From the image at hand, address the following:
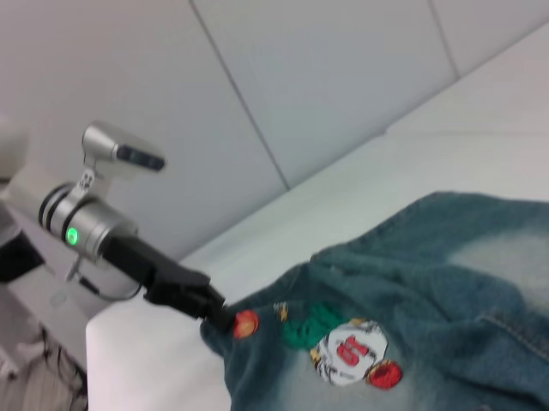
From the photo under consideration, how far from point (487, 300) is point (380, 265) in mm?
119

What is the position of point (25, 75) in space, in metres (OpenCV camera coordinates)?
(-0.352, -0.182, 0.726)

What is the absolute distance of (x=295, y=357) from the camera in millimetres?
447

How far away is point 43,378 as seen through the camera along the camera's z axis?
236.0 cm

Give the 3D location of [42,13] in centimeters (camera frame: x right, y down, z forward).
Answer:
(-32.5, -26.6, 71.8)

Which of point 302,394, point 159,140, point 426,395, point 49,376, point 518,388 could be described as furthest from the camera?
point 49,376

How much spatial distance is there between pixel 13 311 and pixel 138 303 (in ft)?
7.041

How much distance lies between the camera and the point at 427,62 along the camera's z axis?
96.1 centimetres

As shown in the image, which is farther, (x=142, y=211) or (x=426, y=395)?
(x=142, y=211)

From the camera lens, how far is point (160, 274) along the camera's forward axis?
1.572ft

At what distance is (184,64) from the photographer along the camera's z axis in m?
0.803

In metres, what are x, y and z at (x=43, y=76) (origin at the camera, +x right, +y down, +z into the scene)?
(-0.331, -0.183, 0.735)

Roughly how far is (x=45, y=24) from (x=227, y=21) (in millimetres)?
260

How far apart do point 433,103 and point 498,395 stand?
0.718 metres

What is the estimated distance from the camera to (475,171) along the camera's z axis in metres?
0.616

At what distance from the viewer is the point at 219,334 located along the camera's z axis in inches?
19.58

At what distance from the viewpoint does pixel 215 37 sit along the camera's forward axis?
31.96 inches

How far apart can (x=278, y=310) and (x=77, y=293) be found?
0.479 meters

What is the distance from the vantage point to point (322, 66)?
88.8 centimetres

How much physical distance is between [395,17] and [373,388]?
28.48 inches

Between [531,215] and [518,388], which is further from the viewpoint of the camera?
[531,215]

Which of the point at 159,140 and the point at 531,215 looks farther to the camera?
the point at 159,140

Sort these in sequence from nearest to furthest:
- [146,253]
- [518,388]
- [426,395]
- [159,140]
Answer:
[518,388], [426,395], [146,253], [159,140]
